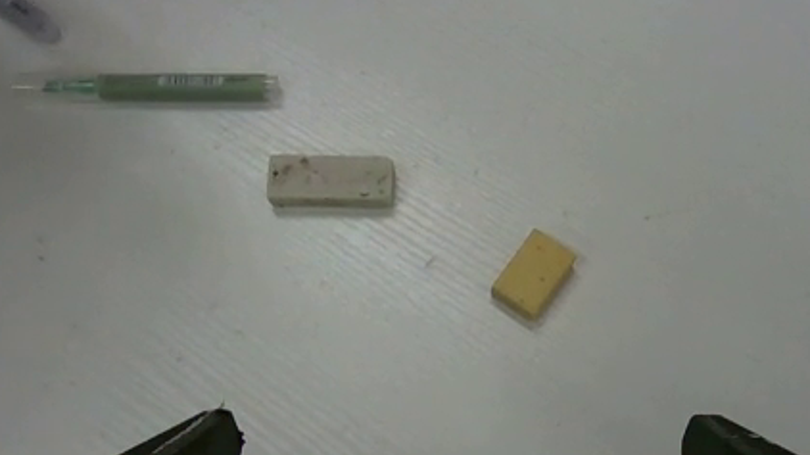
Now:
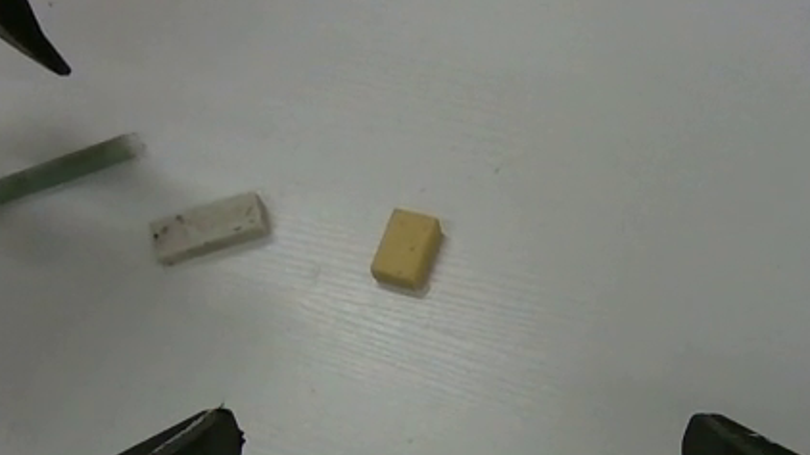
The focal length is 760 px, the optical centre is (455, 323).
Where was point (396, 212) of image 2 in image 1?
[535, 232]
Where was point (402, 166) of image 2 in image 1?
[550, 180]
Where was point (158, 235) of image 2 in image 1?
[278, 172]
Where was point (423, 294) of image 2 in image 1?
[535, 327]
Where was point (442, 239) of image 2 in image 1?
[571, 274]
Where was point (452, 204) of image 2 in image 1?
[590, 239]
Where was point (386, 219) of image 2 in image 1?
[522, 237]
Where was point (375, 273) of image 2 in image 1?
[494, 291]
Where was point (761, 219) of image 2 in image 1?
out of view
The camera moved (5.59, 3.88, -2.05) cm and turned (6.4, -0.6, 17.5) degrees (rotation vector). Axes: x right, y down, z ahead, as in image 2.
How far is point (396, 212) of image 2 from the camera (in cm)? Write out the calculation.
Same point in image 1: (535, 232)
Lens distortion: small
With the camera's turn undone = (535, 232) rotated by (-6.4, 0.6, -17.5) degrees = (524, 295)
Shift in x = 524 - 396 = 128 px
Pixels from centre = 524 - 455 = 69 px
Depth = (focal length * move right - pixels from centre * move ahead) / shift = (760 * 5.59 - 69 * (-2.05)) / 128 = (4248.4 - (-141.45)) / 128 = 4389.85 / 128 = 34.3 cm
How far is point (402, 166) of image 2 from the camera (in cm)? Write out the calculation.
Same point in image 1: (550, 180)
Lens distortion: small
With the camera's turn undone = (550, 180) rotated by (-6.4, 0.6, -17.5) degrees = (522, 242)
Shift in x = 522 - 402 = 120 px
Pixels from centre = 522 - 455 = 67 px
Depth = (focal length * move right - pixels from centre * move ahead) / shift = (760 * 5.59 - 67 * (-2.05)) / 120 = (4248.4 - (-137.35)) / 120 = 4385.75 / 120 = 36.5 cm
